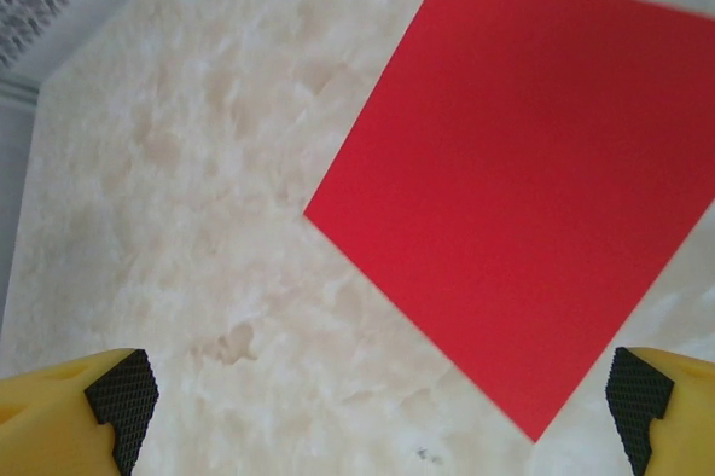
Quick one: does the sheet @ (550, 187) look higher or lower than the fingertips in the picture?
In the picture, the sheet @ (550, 187) appears higher than the fingertips.
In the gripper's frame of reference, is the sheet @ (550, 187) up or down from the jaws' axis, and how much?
Go 2.2cm down.
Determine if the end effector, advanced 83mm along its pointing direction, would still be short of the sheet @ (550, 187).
yes
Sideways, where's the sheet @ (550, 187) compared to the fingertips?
7.9cm right, approximately.
